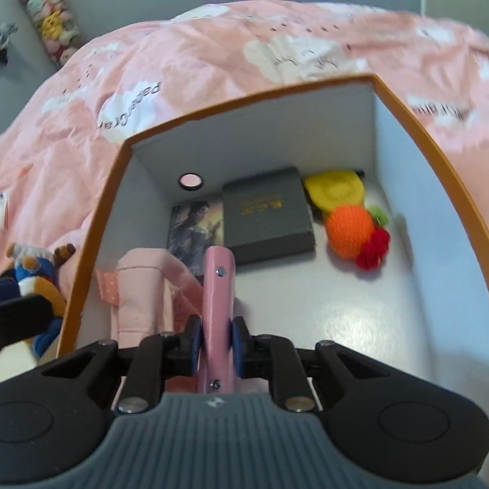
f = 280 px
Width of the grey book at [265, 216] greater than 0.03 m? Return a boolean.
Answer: True
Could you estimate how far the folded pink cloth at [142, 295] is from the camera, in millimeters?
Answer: 162 mm.
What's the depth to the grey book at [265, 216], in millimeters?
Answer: 227 mm.
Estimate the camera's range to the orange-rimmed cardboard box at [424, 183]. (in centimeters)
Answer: 13.3 cm.
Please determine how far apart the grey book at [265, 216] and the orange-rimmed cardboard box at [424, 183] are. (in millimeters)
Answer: 127 mm.
